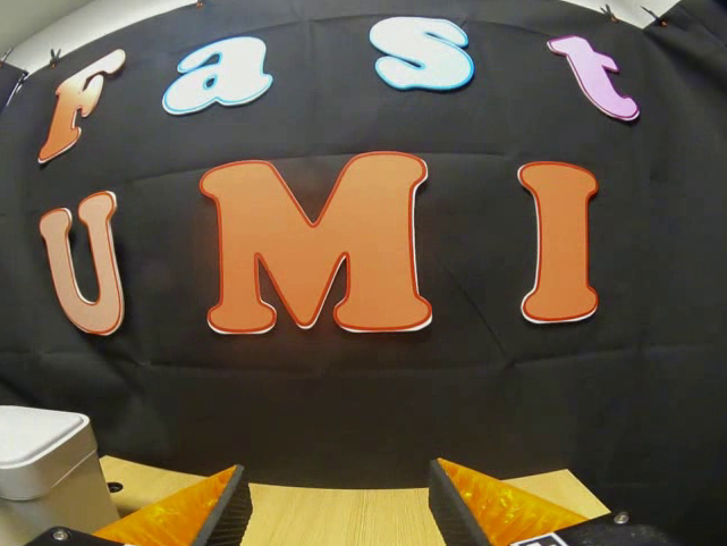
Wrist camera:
Estimate the camera's range to point x=402, y=412. (Unit: centimetres) Answer in JSON.

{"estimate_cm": 57.1}

I want to know how far point x=422, y=123 is from point x=402, y=412. (Unit: centimetres) Answer in JSON.

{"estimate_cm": 55.8}

How much distance lies between point x=220, y=388 and point x=351, y=368, point to point in centimetres? Answer in JSON.

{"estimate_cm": 24.2}

what is distance of point x=351, y=368 to the camera
(Unit: centimetres) Answer in JSON.

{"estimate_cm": 56.9}

Please tell me the depth of point x=86, y=227 as seen from the camera. (Unit: centimetres) Answer in JSON.

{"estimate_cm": 57.1}

